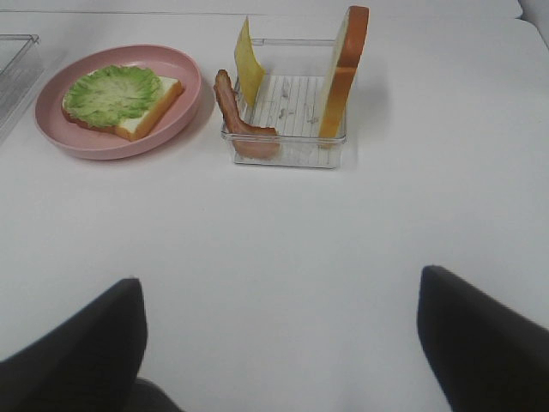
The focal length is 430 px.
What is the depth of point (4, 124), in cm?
55.4
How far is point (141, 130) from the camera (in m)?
0.510
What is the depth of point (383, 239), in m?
0.415
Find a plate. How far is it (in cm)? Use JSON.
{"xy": [168, 62], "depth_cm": 59.9}
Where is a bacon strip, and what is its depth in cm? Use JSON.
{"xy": [249, 149], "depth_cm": 46.8}
